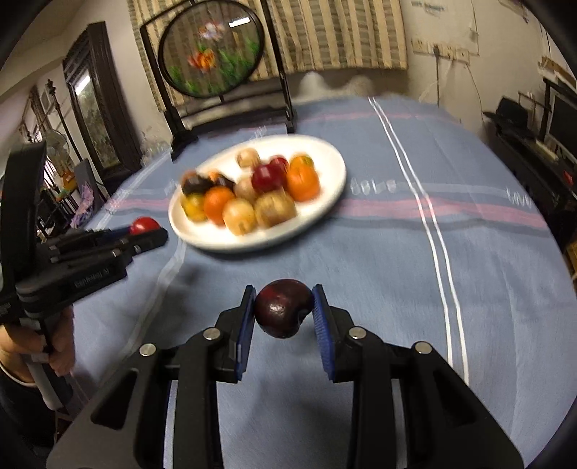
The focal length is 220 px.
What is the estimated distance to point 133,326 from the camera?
0.199m

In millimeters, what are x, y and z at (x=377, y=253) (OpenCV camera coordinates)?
(89, 17, 204)

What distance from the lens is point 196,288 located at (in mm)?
224

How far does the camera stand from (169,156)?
567 mm

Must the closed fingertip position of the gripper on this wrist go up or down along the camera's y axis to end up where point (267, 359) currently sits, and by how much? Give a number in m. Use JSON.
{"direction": "down", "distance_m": 0.062}

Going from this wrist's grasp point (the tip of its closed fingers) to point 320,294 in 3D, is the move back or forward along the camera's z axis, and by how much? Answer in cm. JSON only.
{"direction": "back", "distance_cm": 2.0}

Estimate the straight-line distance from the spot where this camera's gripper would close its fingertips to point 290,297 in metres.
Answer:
0.024

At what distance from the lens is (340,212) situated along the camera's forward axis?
254mm

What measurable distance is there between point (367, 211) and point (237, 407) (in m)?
0.235

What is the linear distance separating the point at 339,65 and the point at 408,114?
2.014 ft

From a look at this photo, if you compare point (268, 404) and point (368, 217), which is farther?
point (368, 217)

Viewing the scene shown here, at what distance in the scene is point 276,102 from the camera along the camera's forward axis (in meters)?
1.048

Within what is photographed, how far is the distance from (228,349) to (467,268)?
0.218m

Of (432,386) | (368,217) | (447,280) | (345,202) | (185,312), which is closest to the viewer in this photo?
(432,386)

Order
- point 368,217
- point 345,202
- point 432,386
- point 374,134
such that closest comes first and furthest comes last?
point 432,386, point 368,217, point 345,202, point 374,134

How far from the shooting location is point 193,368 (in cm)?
5.7

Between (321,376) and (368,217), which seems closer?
(321,376)

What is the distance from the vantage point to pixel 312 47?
0.736 meters

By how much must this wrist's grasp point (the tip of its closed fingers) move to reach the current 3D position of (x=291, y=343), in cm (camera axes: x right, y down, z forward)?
(0.4, 5.0, 3.4)

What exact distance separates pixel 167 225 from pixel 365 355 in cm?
33.6

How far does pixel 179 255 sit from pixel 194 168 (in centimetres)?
25.4

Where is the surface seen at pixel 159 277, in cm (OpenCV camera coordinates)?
(-16.1, 5.3, 24.6)

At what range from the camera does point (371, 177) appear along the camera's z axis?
28.5 cm

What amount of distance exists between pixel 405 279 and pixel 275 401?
149mm

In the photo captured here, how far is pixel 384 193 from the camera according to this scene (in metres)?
0.257

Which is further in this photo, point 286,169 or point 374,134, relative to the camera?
point 374,134

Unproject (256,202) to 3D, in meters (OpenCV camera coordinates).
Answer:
(-0.036, -0.041, 0.271)
